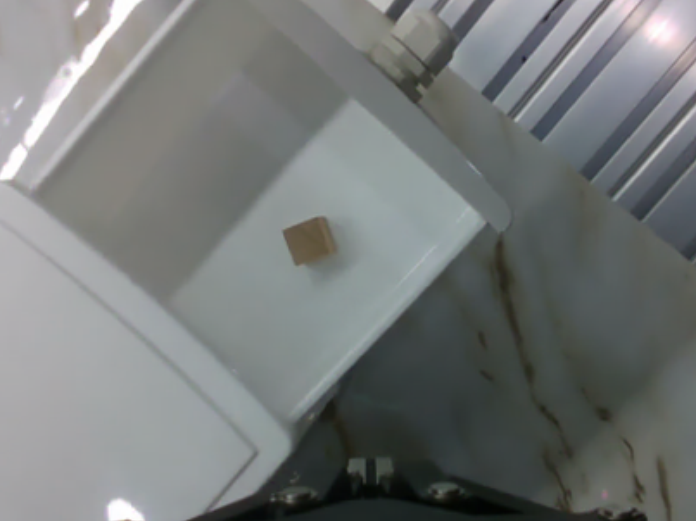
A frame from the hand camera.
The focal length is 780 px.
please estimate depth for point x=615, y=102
0.482 meters
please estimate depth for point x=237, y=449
0.323 meters
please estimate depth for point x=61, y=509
0.336 meters
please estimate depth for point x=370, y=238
0.403 meters
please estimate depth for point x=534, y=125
0.491 meters
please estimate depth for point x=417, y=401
0.516 meters
